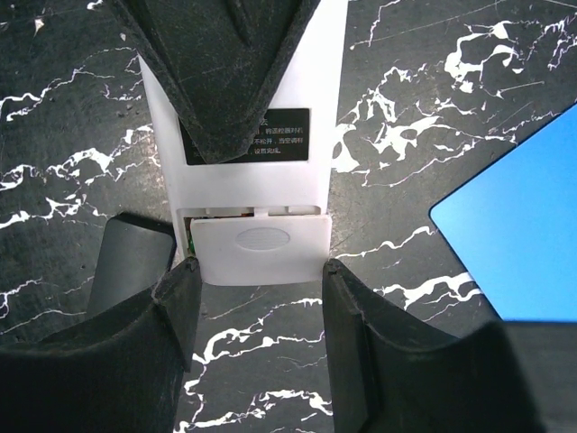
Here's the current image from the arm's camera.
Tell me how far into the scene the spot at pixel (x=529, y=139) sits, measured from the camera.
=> approximately 23.2 centimetres
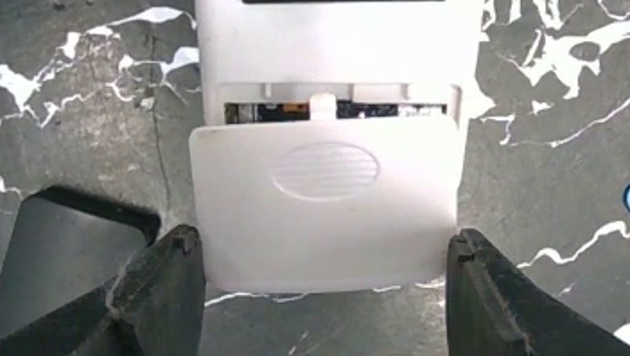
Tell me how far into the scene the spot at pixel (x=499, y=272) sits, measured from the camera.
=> approximately 11.4 centimetres
